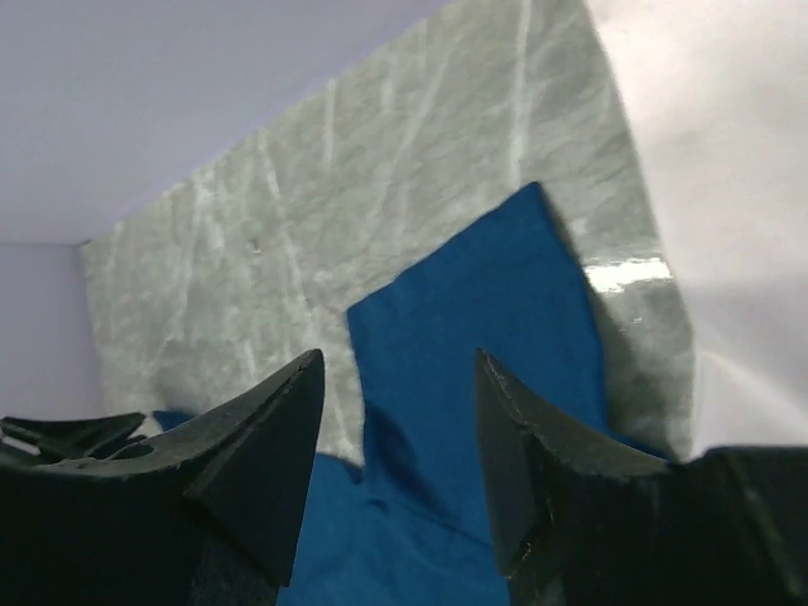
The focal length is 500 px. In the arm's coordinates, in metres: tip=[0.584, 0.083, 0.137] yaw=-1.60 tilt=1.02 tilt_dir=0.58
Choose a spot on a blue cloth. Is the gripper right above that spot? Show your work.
Blue cloth: at (397, 533)
Spot straight below the gripper: (567, 322)
Offset right in the picture ~ -0.117 m
Offset up in the picture ~ -0.153 m
Picture right, in the arm's axes = (cos(yaw), sin(yaw)) = (cos(-1.60), sin(-1.60)) = (-0.029, -1.000)
Picture up, in the arm's axes = (-sin(yaw), cos(yaw)) = (1.000, -0.029)
Move = offset right * picture right + offset up * picture up = -0.117 * (-0.029, -1.000) + (-0.153) * (1.000, -0.029) = (-0.150, 0.121) m
Target = tip + move = (0.584, 0.083) + (-0.150, 0.121) = (0.434, 0.204) m
Distance to move = sqrt((-0.150)**2 + 0.121**2) = 0.193 m
Lined up (within 0.02 m)? 0.193 >= 0.02, so no
